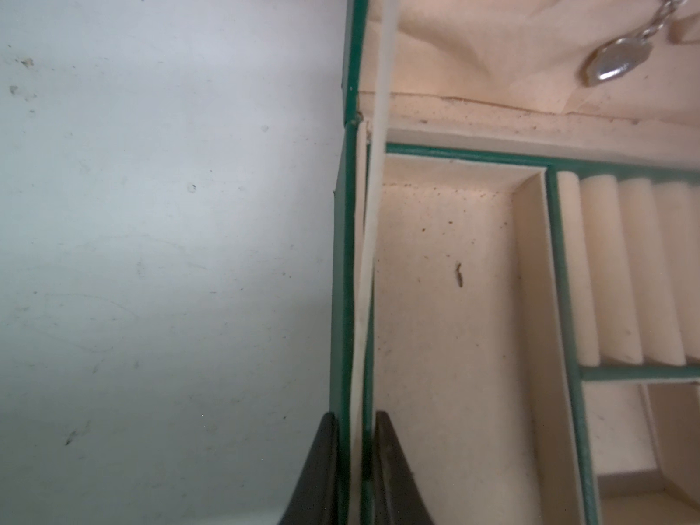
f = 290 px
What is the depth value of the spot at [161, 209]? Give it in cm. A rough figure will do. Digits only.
14
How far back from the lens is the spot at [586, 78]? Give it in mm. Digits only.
91
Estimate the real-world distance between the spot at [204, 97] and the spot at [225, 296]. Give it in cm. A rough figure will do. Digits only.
10
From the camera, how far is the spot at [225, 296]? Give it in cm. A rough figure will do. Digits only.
14
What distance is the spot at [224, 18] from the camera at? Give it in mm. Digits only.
162
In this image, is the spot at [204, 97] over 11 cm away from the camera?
yes
